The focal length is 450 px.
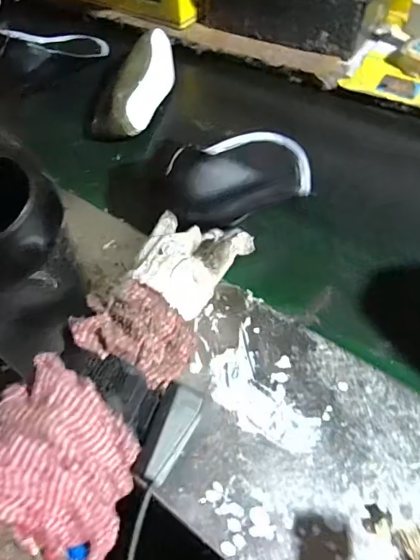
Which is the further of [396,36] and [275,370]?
[396,36]

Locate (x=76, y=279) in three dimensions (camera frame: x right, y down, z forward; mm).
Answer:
(-161, -3, 533)

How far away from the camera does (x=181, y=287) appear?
0.409 meters

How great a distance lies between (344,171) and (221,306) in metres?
0.299

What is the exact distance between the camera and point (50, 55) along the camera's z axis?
2.434 ft

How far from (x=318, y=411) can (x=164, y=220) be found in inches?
9.74

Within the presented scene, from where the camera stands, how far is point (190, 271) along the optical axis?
0.426 meters

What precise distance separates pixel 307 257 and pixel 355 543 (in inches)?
11.52

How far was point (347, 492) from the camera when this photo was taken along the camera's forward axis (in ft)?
1.355

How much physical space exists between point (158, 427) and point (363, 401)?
0.214m

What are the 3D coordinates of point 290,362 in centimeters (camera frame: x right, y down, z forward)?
(7.9, 8.0, 47.9)

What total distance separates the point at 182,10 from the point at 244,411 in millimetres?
778

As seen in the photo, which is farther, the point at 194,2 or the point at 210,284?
the point at 194,2

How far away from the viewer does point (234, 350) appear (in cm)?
48.5

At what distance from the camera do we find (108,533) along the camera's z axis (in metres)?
0.310

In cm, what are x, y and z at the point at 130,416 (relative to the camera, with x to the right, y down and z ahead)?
(-6.0, 9.8, 34.6)

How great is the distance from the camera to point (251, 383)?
46.5cm

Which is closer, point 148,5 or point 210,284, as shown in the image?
point 210,284

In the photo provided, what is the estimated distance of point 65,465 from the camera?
28.9cm

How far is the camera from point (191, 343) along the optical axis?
389mm

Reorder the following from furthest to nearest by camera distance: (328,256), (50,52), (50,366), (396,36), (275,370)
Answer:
(396,36)
(50,52)
(328,256)
(275,370)
(50,366)

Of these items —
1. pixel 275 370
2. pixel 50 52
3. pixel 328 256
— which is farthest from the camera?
pixel 50 52

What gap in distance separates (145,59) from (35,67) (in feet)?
0.676
